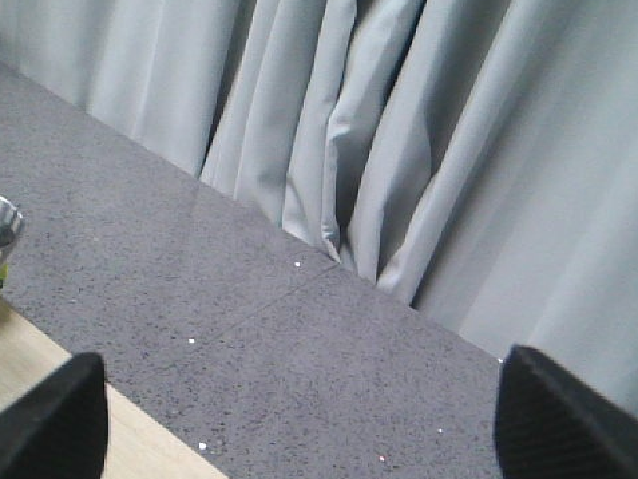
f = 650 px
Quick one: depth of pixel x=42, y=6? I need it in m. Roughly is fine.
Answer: 0.82
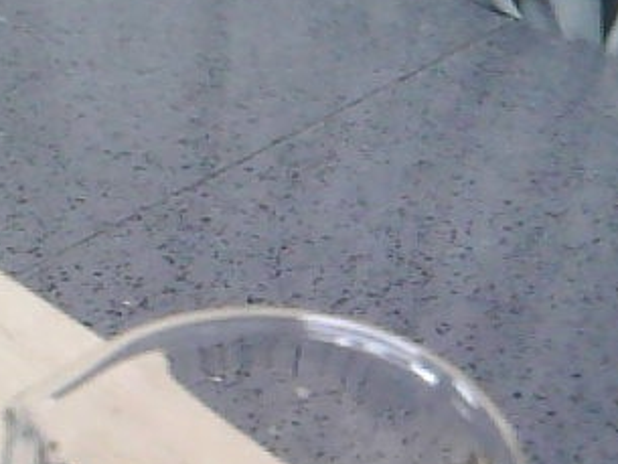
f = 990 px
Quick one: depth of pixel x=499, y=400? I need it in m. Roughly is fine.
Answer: 0.27
